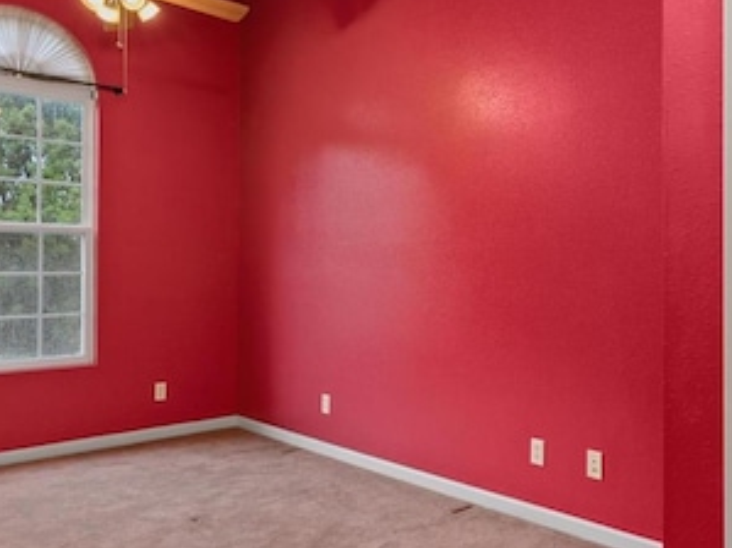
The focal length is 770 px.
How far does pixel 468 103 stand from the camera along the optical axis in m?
3.84

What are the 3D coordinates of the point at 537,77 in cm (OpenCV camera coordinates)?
(79, -91, 348)

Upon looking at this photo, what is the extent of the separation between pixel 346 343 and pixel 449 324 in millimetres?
903

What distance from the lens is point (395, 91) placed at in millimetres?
4288

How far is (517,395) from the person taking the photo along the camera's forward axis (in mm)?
3630

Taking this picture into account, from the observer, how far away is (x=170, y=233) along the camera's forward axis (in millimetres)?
5366

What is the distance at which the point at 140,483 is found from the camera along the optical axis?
14.1 feet

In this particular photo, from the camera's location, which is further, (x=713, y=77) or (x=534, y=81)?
(x=534, y=81)

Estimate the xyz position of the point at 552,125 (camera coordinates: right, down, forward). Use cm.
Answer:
(85, -67, 342)

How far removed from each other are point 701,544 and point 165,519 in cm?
270

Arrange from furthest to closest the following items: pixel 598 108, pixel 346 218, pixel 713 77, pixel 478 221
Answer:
pixel 346 218 → pixel 478 221 → pixel 598 108 → pixel 713 77

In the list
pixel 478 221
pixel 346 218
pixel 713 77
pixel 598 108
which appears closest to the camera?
pixel 713 77

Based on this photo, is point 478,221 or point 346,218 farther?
point 346,218

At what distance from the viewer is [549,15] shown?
11.2 ft

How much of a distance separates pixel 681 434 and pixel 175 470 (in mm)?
3472

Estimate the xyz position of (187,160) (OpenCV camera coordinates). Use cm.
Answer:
(-121, -78, 541)

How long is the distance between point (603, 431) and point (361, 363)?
66.7 inches

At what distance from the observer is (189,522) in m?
3.64

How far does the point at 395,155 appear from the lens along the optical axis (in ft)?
14.1

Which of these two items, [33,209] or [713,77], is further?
[33,209]

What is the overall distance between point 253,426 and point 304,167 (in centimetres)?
185

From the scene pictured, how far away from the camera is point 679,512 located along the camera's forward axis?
1.65 meters

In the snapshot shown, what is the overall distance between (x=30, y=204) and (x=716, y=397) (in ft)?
14.3
